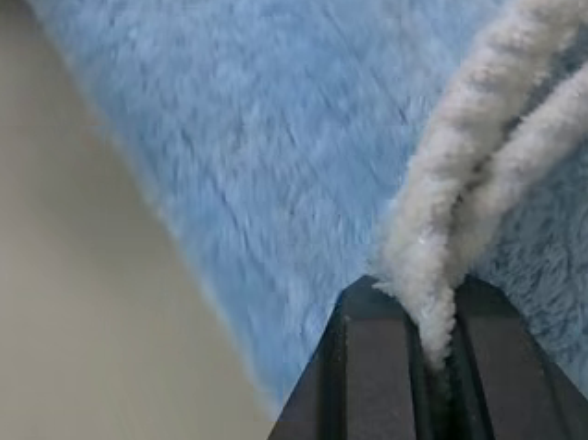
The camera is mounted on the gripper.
How far is the surface at column 490, row 74 to the whitish edging seen at column 527, row 85? [m] Roughly 0.004 meters.
what is distance of the whitish edging seen at column 527, row 85 to the camera
[m] Roughly 0.080 meters.
Could you estimate how far the surface at column 563, row 389 is from the camera? [m] Roughly 0.070 meters.
Hey, which is nearer the camera, the surface at column 30, row 346 or the surface at column 477, row 180? The surface at column 477, row 180.
